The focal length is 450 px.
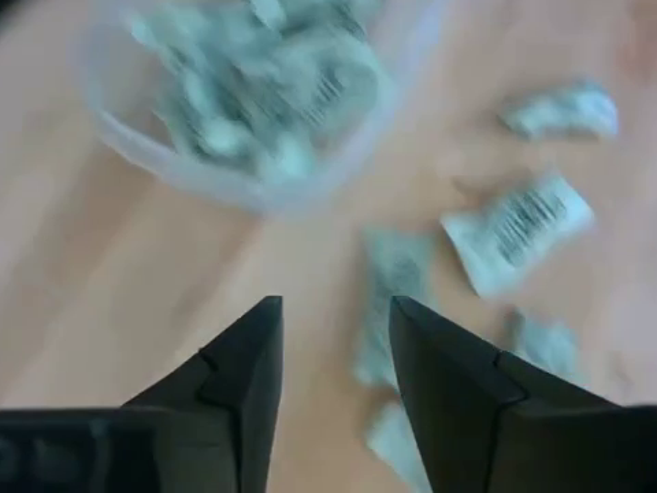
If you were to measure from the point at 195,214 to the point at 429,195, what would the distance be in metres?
0.092

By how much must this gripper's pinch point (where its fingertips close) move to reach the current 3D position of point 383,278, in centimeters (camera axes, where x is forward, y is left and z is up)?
(5.0, -1.5, 0.7)

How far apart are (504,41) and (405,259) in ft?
0.385

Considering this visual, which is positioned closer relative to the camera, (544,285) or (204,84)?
(204,84)

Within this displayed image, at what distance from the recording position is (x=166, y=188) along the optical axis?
0.552 ft

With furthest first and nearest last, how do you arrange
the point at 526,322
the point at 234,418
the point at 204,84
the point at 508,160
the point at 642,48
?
the point at 642,48, the point at 508,160, the point at 526,322, the point at 204,84, the point at 234,418

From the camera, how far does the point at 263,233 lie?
0.553ft

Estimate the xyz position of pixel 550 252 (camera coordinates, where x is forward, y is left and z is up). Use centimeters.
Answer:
(18.0, -8.7, -0.2)

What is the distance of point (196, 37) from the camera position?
0.477 ft

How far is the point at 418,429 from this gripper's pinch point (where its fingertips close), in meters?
0.030

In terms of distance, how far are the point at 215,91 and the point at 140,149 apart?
0.033 metres

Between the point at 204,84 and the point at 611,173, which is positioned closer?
the point at 204,84

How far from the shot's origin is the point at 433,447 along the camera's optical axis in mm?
82

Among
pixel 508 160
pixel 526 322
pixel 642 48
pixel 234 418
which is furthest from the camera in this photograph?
pixel 642 48

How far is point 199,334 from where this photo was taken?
156 mm

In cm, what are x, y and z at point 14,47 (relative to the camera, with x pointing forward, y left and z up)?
(17.6, 13.0, 8.3)

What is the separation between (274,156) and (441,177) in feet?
0.233

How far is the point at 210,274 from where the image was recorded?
0.532ft

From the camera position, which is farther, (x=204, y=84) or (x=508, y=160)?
(x=508, y=160)

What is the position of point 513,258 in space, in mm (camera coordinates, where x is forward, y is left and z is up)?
(172, -70, -4)

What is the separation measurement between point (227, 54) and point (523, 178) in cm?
12.6

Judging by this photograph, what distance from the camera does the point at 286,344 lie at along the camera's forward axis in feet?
0.522

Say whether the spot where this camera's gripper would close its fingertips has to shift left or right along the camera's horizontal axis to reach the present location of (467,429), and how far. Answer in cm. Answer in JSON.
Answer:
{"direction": "right", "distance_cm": 1.7}

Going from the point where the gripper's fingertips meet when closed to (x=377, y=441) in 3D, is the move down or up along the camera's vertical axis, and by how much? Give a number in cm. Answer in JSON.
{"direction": "down", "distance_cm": 4.8}

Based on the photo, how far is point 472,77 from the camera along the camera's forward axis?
19.7 cm

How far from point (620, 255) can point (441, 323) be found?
0.135m

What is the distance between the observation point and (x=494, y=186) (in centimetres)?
18.5
